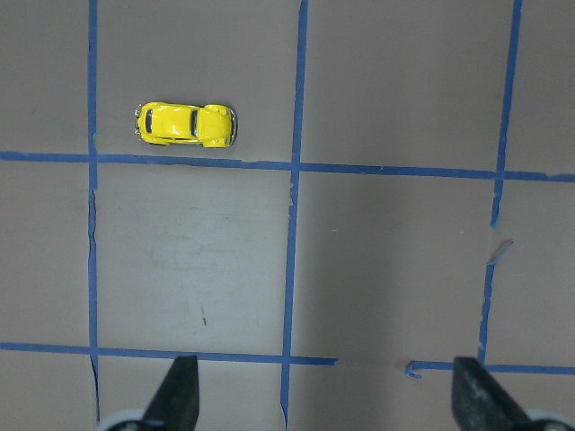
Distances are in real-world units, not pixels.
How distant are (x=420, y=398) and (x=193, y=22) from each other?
52.4 centimetres

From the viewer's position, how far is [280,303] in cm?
50.5

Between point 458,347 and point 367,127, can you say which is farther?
point 458,347

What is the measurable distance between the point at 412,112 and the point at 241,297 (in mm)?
297

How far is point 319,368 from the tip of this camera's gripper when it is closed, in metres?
0.378

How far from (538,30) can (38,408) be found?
2.457 ft

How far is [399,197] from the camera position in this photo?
0.492 meters

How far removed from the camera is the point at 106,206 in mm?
489

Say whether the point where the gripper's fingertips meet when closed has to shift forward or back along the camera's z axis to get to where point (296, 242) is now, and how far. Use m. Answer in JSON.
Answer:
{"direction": "forward", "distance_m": 0.336}

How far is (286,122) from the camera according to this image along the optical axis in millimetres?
481

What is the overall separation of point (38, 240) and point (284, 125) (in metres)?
0.320

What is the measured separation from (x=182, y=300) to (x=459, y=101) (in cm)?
40.1

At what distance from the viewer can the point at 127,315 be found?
0.503 meters

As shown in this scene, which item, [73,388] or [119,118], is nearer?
[119,118]

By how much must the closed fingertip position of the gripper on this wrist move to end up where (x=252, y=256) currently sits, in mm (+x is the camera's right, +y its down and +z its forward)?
(-57, -11, 337)

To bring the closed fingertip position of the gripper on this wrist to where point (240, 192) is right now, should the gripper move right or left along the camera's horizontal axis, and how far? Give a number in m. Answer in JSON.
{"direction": "left", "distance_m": 0.071}

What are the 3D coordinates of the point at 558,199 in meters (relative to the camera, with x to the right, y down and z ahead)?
(0.320, -0.021, 0.495)

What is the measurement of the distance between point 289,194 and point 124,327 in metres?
0.257

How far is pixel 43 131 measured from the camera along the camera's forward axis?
47.8 cm

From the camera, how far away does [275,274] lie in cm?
50.0

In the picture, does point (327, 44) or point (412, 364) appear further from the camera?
point (412, 364)

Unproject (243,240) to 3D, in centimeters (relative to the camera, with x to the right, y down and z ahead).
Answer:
(-5.6, 2.7, 49.5)

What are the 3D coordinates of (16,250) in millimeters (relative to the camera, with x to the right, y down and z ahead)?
(-324, 40, 492)

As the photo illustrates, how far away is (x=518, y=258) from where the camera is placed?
502 mm

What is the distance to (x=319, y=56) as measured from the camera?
47.3cm
